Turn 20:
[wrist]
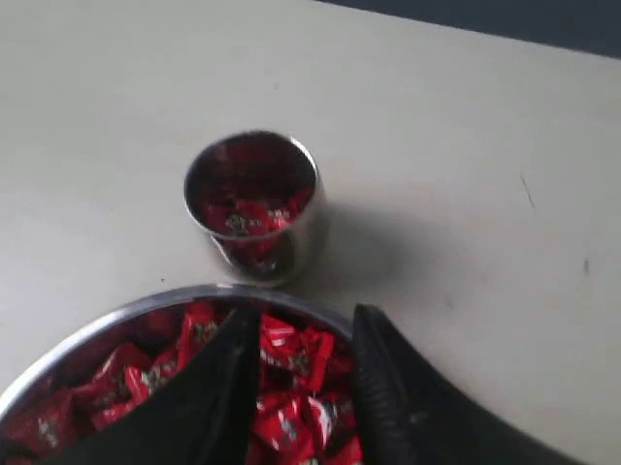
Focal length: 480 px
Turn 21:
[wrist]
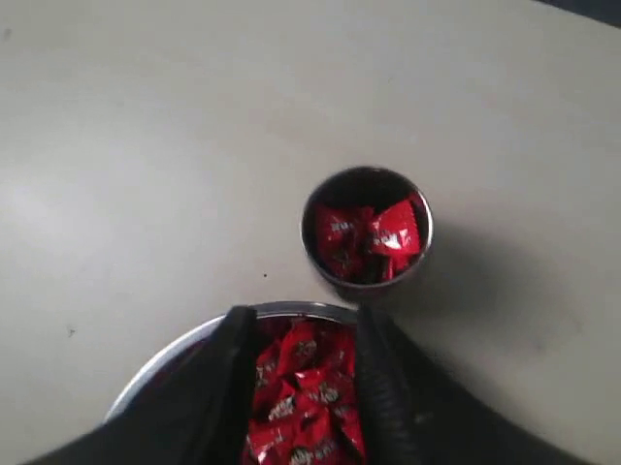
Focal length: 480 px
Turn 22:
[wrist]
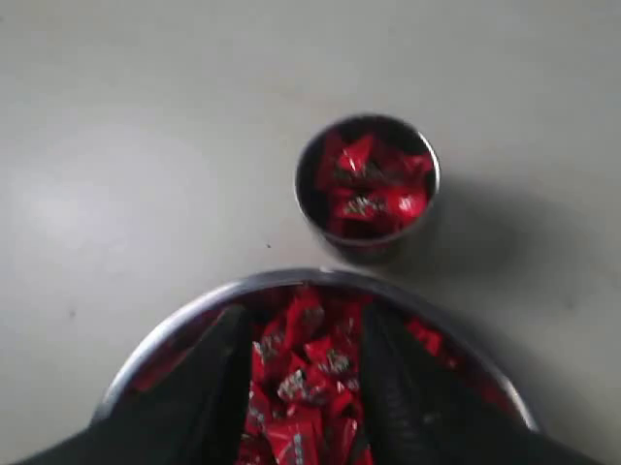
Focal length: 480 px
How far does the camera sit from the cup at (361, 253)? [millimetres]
~226 millimetres
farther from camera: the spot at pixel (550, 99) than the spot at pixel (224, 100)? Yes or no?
No
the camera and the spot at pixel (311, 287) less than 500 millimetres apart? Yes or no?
Yes
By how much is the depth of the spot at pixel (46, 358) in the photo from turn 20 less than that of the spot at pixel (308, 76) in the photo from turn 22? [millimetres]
90 millimetres
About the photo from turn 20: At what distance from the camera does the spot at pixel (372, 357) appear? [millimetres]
~93 millimetres
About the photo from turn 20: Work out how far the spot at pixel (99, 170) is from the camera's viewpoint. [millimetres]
~336 millimetres
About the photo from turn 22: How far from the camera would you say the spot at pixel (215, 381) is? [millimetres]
~81 millimetres
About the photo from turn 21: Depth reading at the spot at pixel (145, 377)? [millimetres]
~271 millimetres
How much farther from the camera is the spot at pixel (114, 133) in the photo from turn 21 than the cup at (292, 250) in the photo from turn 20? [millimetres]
132 millimetres
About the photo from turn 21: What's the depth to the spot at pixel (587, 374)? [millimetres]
~271 millimetres
